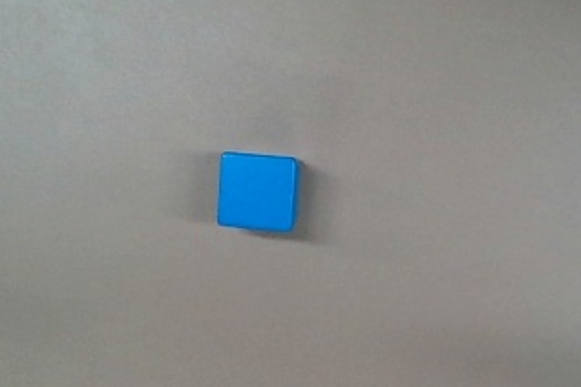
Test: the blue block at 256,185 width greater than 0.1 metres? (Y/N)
N
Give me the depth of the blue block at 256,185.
About 46.4 centimetres
